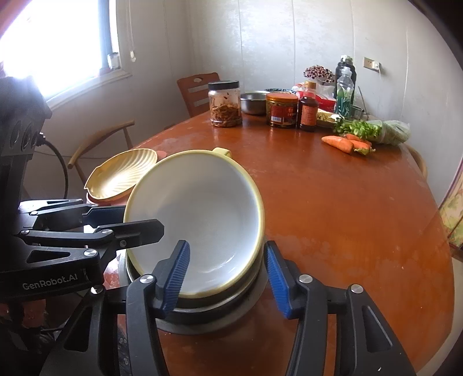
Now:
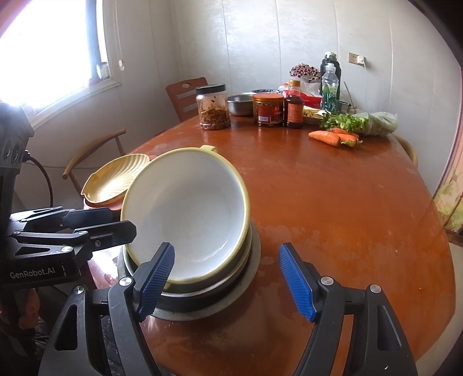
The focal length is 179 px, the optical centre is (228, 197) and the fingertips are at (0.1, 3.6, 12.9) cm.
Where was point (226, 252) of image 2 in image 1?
[237, 265]
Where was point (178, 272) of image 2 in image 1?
[187, 283]
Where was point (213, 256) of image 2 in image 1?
[222, 268]
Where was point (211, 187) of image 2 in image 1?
[223, 193]
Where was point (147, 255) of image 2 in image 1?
[150, 264]
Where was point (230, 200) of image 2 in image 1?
[242, 209]
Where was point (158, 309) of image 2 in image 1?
[161, 321]
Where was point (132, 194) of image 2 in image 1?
[138, 193]
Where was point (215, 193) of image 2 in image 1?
[227, 199]
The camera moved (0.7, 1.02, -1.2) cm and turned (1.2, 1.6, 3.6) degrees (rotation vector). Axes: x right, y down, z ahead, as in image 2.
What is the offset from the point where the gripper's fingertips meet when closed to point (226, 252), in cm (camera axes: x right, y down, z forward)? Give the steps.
Same point in image 1: (237, 265)
Lens distortion: too large to triangulate
Estimated depth ≈ 14.0 cm
Right of the camera ≈ -0.1 cm
Down from the camera ≈ 4.5 cm
Offset = (right, down, depth) − fingertips = (-0.1, 4.5, 14.0) − (0.1, 3.6, 12.9) = (-0.2, 0.9, 1.1) cm
Is that point where the fingertips would close? maybe
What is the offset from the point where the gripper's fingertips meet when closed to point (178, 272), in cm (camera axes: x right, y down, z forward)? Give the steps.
Same point in image 1: (187, 283)
Lens distortion: too large to triangulate
Estimated depth ≈ 13.4 cm
Right of the camera ≈ -4.0 cm
Down from the camera ≈ 6.1 cm
Offset = (right, down, depth) − fingertips = (-4.0, 6.1, 13.4) − (0.1, 3.6, 12.9) = (-4.1, 2.5, 0.5) cm
Is that point where the fingertips would close? no
